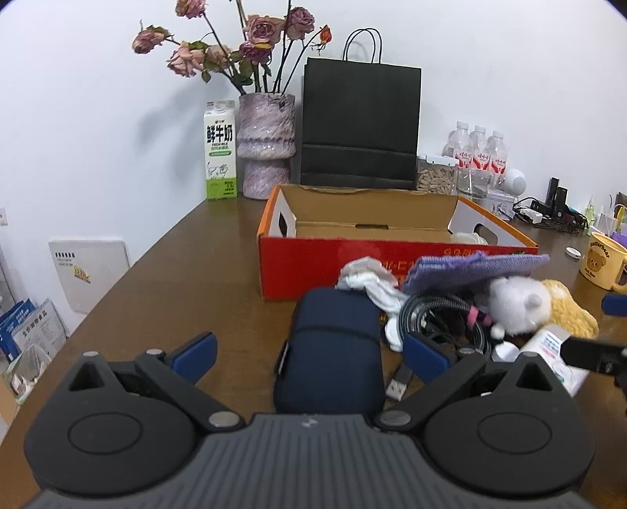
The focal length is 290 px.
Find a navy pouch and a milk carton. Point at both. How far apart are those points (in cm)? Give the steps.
Navy pouch: at (329, 370), depth: about 18.3 cm
Milk carton: at (220, 174), depth: about 63.7 cm
Offset in the image plane: about 35.3 cm
Depth offset = 63.7 - 18.3 = 45.4 cm
Distance = sqrt(offset in the image plane^2 + depth offset^2) = sqrt(35.3^2 + 45.4^2) = 57.5 cm
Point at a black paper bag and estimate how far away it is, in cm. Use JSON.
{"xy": [360, 110], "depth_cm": 56.3}
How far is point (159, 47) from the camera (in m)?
0.564
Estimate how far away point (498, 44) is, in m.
0.532
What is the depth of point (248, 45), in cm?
41.6
